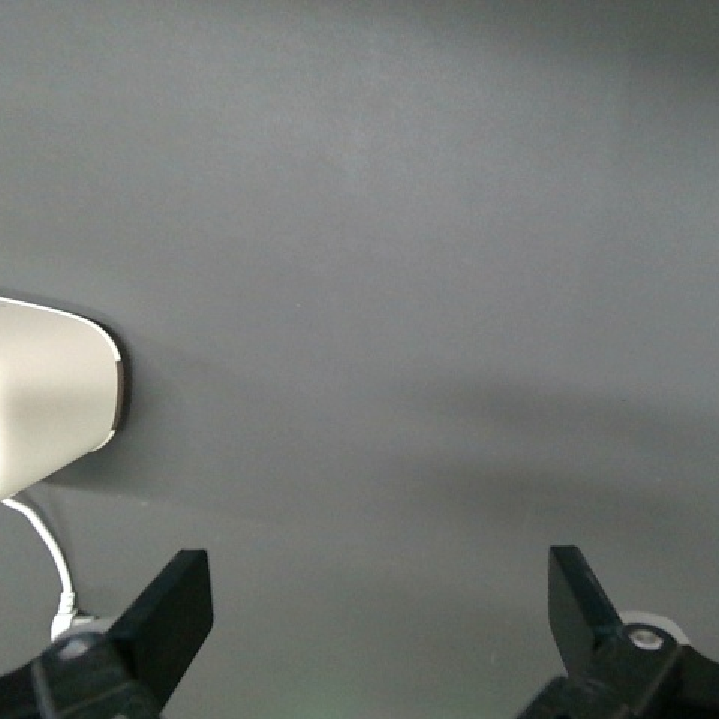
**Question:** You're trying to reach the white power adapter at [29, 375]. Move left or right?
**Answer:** Should be left.

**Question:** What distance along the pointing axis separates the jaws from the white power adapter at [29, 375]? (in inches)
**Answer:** 10.5 in or so.

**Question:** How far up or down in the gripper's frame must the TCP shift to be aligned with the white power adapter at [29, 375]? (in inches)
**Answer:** The gripper should go 1.3 in up.

